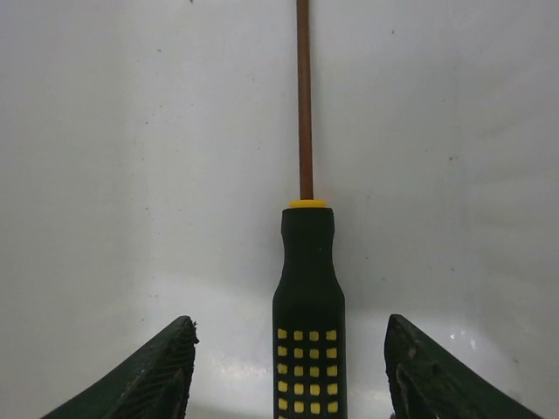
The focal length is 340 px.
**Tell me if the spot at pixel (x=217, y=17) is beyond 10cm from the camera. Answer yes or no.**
Yes.

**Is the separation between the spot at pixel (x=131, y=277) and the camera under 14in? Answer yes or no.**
Yes.

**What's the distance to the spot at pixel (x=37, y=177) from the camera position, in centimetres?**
Roughly 16.4cm.

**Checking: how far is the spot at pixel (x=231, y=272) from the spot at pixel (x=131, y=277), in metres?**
Roughly 0.048m.

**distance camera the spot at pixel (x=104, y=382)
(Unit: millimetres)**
Roughly 61mm.

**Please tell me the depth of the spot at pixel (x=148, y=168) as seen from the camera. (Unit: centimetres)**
Roughly 14.9cm.

